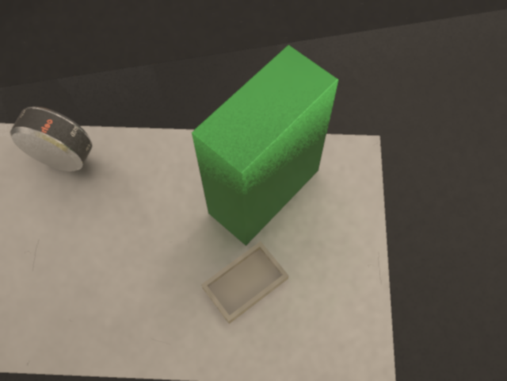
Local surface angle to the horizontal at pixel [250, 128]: 0 deg
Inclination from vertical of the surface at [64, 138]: 45 deg
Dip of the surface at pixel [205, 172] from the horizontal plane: 90 deg
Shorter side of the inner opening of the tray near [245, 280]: 4.0 cm
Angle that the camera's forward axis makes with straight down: 25 deg
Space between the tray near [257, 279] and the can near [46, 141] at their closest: 19.3 cm
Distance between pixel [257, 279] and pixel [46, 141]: 27.0 cm
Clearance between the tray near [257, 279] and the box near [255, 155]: 0.9 cm
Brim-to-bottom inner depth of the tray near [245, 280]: 0.8 cm
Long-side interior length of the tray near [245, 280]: 7.1 cm
